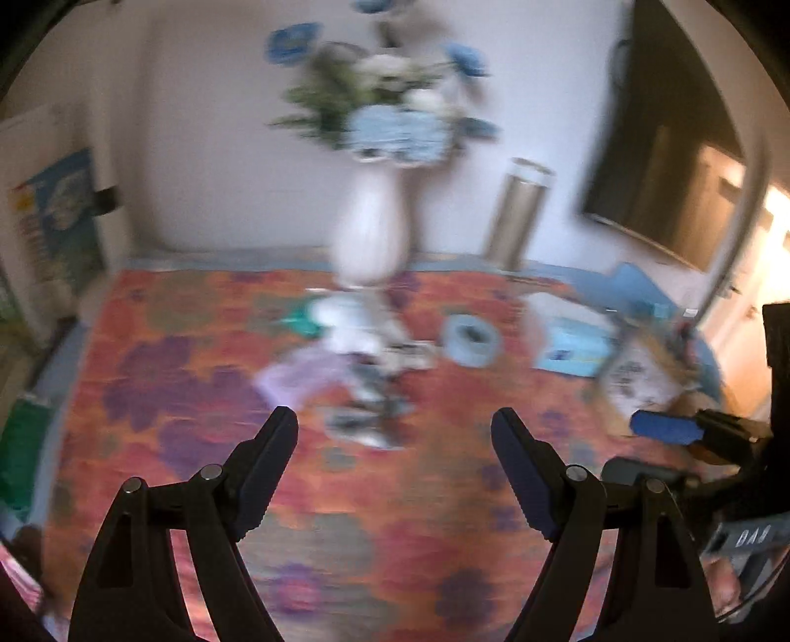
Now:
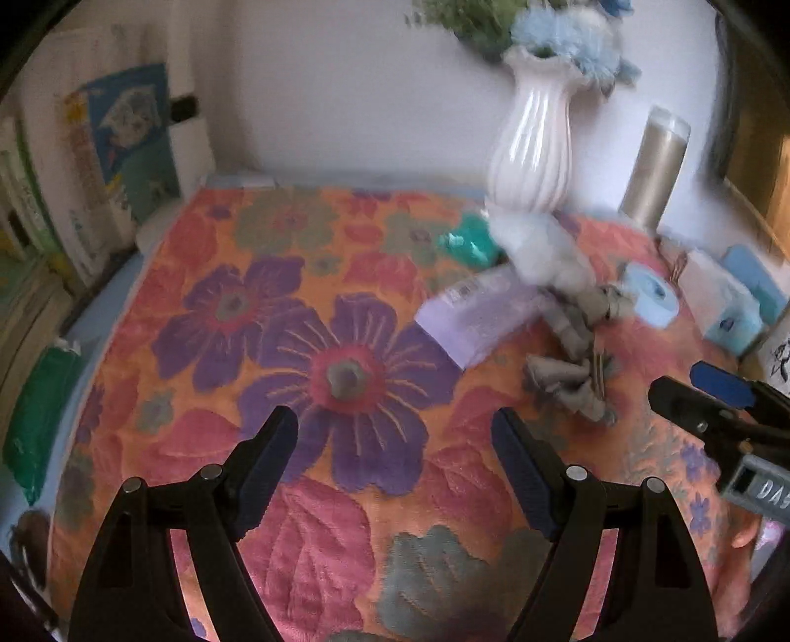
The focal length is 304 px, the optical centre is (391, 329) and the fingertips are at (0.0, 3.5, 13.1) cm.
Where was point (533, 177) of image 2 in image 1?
[370, 255]
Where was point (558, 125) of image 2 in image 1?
[388, 208]
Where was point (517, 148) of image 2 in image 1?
[356, 232]
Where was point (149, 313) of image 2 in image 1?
[95, 378]
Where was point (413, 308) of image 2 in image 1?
[261, 374]
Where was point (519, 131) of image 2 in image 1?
[356, 218]
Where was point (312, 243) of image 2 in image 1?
[200, 323]
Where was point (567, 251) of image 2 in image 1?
[374, 321]
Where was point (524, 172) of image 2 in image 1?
[362, 252]
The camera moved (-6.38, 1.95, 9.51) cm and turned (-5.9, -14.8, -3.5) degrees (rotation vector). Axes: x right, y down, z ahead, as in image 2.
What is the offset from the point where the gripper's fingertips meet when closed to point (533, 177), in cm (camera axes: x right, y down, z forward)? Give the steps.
Same point in image 1: (370, 255)
Lens distortion: too large to triangulate
Depth by eye ≈ 21.9 cm
Right of the camera ≈ 12.3 cm
Down from the camera ≈ -13.3 cm
From the fingertips = (right, down, depth) − fingertips = (12.3, -13.3, 21.9) − (0.0, 3.5, 13.1) = (12.3, -16.8, 8.8) cm
Between the fingers? no
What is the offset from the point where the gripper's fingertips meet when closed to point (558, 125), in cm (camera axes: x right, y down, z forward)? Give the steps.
Same point in image 1: (388, 208)
Lens distortion: too large to triangulate
Depth by eye ≈ 18.9 cm
Right of the camera ≈ 14.4 cm
Down from the camera ≈ -17.7 cm
From the fingertips = (right, down, depth) − fingertips = (14.4, -17.7, 18.9) − (0.0, 3.5, 13.1) = (14.4, -21.2, 5.8) cm
Between the fingers? no
